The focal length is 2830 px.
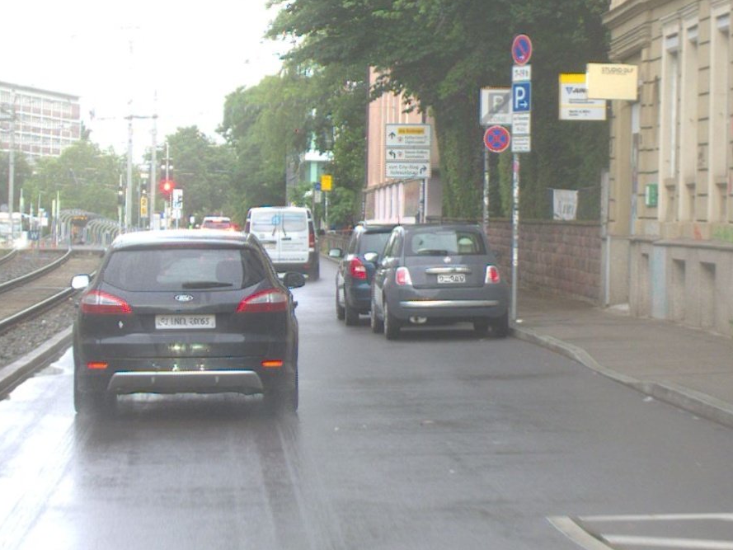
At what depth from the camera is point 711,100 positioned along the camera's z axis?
123 feet

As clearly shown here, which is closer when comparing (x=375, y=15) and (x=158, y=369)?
(x=158, y=369)

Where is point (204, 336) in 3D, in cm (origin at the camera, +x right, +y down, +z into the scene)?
(-124, 47, 2148)

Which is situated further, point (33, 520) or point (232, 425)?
point (232, 425)

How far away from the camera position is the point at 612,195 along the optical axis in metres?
50.0

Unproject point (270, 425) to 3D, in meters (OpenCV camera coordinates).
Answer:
(-0.73, 1.14, 21.37)

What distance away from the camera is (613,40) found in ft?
154

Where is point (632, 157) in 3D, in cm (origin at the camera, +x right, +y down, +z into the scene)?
(448, -196, 4781)

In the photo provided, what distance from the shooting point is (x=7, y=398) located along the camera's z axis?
23764 mm

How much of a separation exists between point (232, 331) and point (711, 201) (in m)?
17.0

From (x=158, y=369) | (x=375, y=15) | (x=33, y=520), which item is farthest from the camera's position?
(x=375, y=15)

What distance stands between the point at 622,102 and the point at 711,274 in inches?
275

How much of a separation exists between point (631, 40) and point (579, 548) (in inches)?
1364

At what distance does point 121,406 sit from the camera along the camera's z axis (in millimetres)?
21415

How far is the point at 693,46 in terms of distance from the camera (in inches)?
1532

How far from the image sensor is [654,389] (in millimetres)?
25343

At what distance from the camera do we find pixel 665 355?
2971 cm

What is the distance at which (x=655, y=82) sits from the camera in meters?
40.3

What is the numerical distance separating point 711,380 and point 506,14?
71.8 feet

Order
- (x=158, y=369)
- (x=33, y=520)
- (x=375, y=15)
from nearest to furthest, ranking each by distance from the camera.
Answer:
(x=33, y=520) → (x=158, y=369) → (x=375, y=15)

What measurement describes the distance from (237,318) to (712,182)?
16977 mm

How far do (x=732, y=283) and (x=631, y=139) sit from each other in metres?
12.0
